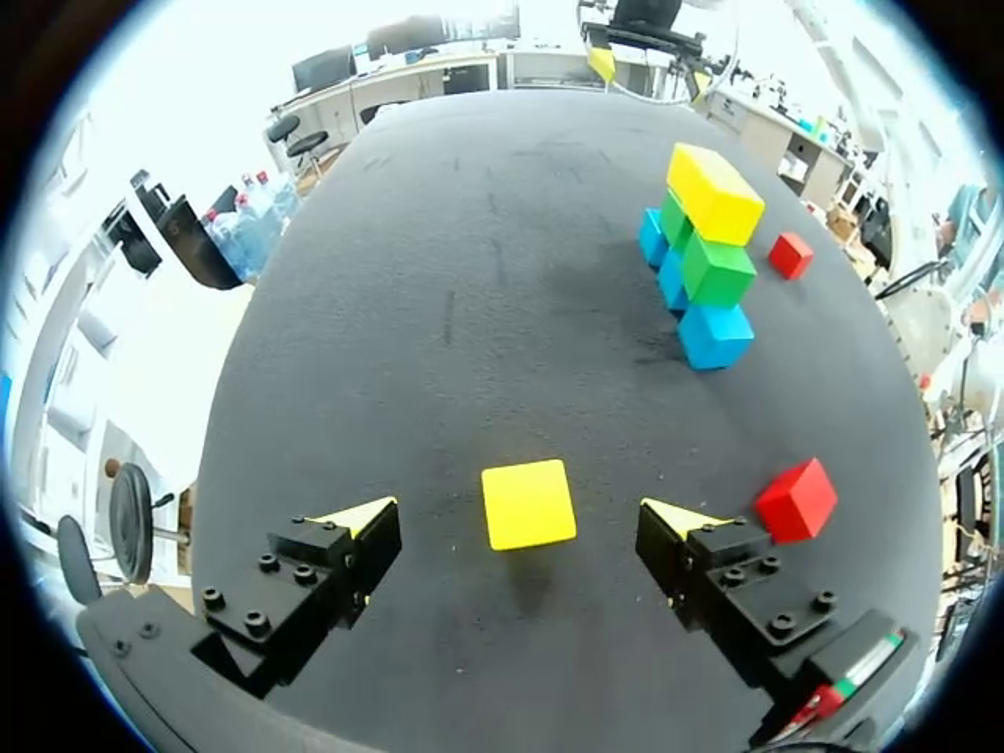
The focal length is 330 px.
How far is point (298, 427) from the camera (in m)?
0.156
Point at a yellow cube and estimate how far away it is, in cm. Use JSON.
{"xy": [527, 498], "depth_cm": 11.3}
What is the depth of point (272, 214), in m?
1.160
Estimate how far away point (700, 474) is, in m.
0.142
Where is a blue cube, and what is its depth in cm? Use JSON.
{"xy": [716, 336], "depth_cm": 14.6}
